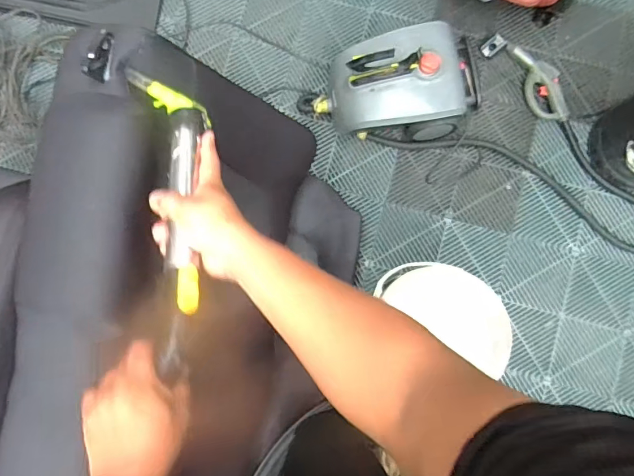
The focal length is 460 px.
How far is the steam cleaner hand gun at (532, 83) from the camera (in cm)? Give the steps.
Endpoints: (495, 33), (568, 118)
Physical span ≈ 34.9 cm
Span in the image = √((568 − 495)² + (118 − 33)²) = 112 px
Distance from the camera = focal length × physical span ÷ span in the image = 460 × 34.9 ÷ 112 = 143.3 cm
